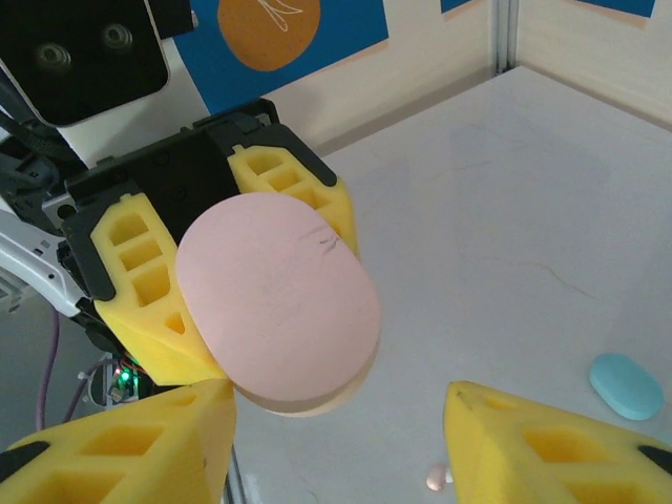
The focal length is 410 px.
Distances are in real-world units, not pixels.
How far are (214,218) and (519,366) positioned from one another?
40.4cm

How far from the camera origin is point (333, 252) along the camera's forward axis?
0.100m

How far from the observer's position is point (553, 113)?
0.674 meters

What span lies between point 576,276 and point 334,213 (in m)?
0.444

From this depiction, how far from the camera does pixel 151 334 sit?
0.101m

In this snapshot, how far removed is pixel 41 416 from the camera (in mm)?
500

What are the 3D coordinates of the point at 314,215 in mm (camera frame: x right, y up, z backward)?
(-5, 9, -106)

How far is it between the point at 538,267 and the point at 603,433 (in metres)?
0.470

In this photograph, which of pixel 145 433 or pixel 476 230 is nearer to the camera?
pixel 145 433

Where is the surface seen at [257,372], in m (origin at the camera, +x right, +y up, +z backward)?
(-0.017, -0.027, -0.091)

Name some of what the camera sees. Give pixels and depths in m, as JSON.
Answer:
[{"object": "small pink earbud", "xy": [436, 478], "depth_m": 0.371}, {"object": "teal-blue pebble-like case", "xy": [626, 386], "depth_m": 0.360}]

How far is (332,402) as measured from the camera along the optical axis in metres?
0.092

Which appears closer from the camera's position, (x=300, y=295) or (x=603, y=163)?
(x=300, y=295)

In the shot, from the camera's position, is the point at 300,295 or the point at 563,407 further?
the point at 563,407

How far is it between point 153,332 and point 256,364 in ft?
0.097

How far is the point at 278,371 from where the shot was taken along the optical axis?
91 mm

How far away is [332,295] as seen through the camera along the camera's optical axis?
0.096 meters

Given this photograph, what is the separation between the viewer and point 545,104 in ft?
2.285
